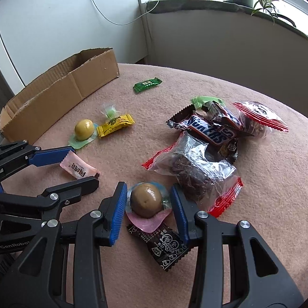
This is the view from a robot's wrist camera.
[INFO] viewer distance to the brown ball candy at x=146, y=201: 10.5 centimeters
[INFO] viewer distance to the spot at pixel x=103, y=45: 42.2 centimeters
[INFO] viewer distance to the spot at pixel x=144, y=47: 61.9 centimeters
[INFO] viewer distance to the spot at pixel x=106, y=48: 23.2 centimeters
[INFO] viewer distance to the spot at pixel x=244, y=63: 44.8 centimeters
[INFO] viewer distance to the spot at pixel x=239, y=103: 10.5 centimeters
